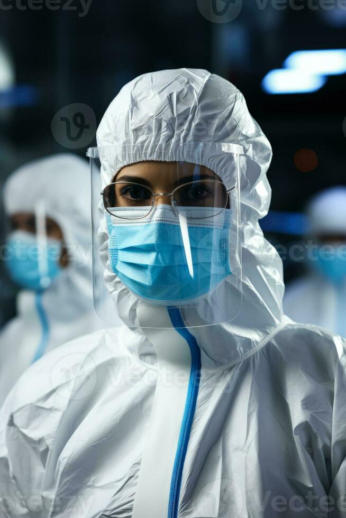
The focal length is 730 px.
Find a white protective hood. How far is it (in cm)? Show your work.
Position in the image: (190, 123)
Edges: (162, 71), (253, 345)
Size in the image = sqrt((253 - 162)^2 + (345 - 71)^2) = 289 px
True size: about 32.1 cm
Depth = focal length * true size / size in the image = 730 * 32.1 / 289 = 81.1 cm
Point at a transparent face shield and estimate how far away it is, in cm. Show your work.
Position in the image: (167, 231)
Edges: (157, 147), (184, 325)
Size in the image = sqrt((184 - 157)^2 + (325 - 147)^2) = 180 px
True size: about 19.2 cm
Depth = focal length * true size / size in the image = 730 * 19.2 / 180 = 77.9 cm
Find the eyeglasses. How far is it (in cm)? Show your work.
Position in the image: (176, 196)
Edges: (103, 200), (228, 195)
Size in the image = sqrt((228 - 103)^2 + (200 - 195)^2) = 125 px
True size: about 13.4 cm
Depth = focal length * true size / size in the image = 730 * 13.4 / 125 = 78.3 cm
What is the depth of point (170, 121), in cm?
79.0
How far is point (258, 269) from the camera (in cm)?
81.9
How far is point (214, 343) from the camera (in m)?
0.79
